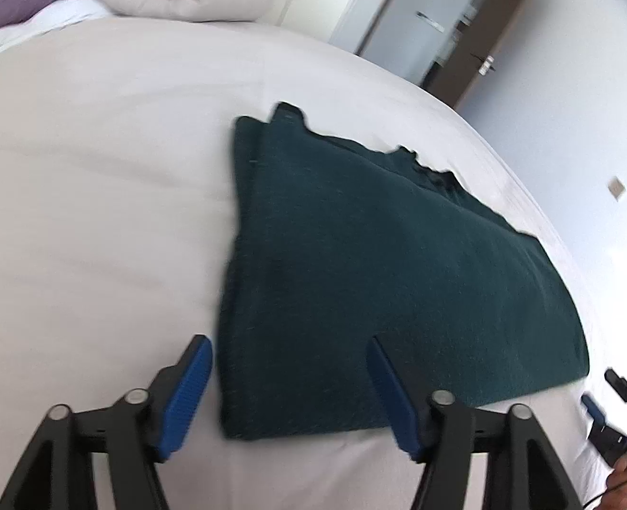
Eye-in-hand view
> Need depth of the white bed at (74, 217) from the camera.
12.2 centimetres.
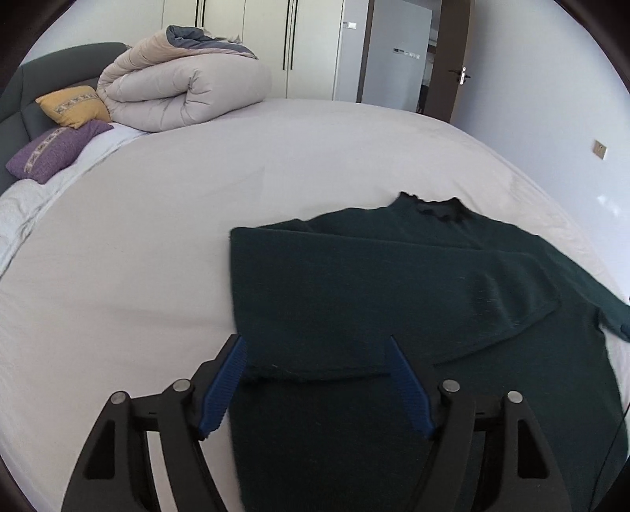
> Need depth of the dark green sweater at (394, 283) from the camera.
19.2 centimetres.
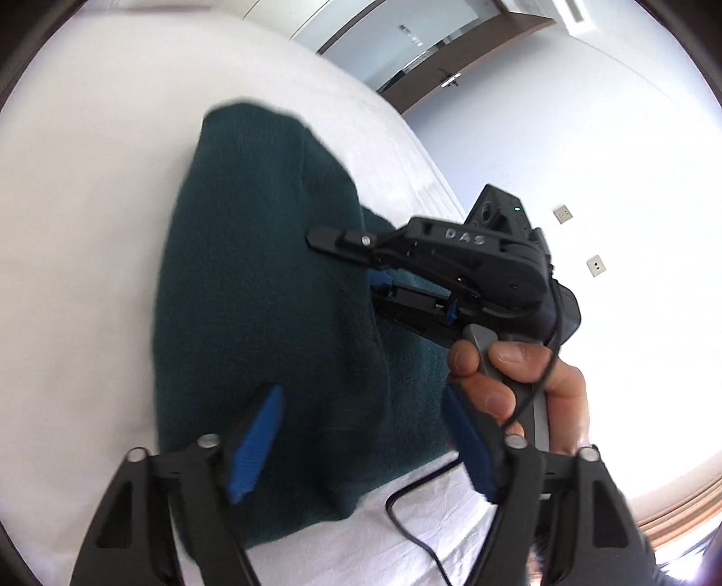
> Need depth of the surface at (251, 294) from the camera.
12.3 centimetres.
